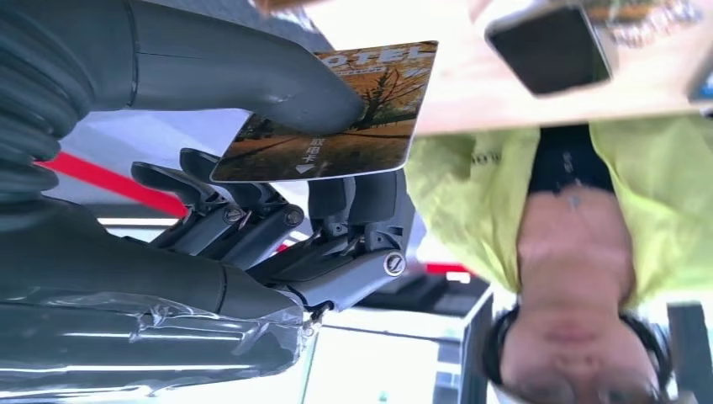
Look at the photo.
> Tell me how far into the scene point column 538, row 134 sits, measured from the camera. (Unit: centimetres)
60.9 centimetres
